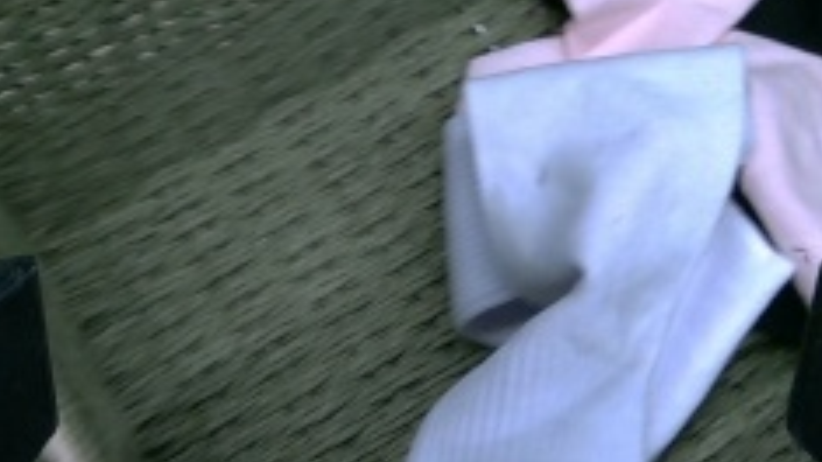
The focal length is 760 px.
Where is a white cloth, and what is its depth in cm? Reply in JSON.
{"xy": [599, 232], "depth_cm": 19.6}
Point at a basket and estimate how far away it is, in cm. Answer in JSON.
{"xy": [127, 57], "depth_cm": 27.1}
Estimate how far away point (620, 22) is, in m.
0.276
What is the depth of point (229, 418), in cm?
25.4
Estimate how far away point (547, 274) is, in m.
0.212
